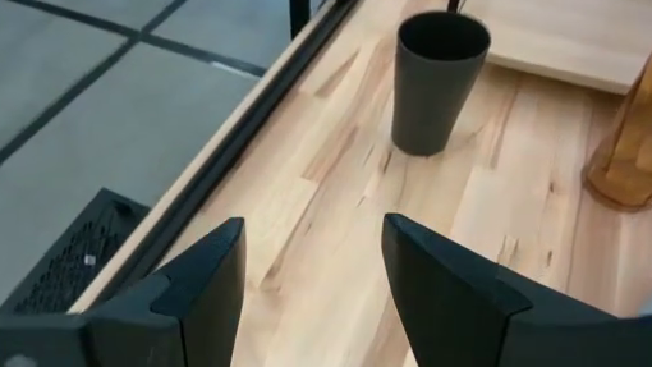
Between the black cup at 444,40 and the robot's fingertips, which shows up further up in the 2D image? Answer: The black cup at 444,40
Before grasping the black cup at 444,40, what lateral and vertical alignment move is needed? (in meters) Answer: right 0.151 / up 0.030
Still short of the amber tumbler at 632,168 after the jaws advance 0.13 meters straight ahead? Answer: Yes
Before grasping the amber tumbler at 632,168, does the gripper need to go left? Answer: No
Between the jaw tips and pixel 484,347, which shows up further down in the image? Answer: Pixel 484,347
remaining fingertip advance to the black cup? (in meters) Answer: 0.314
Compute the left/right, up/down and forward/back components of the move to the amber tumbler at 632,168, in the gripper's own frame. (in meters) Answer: right 0.293 / down 0.068 / forward 0.230
